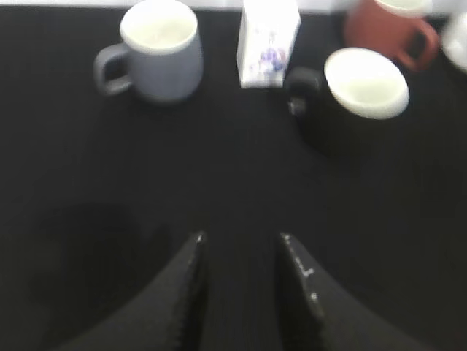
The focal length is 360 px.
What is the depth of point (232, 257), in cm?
34.4
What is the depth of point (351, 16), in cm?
49.2
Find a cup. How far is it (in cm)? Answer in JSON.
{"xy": [357, 96], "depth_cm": 36.5}
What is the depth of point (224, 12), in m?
0.525
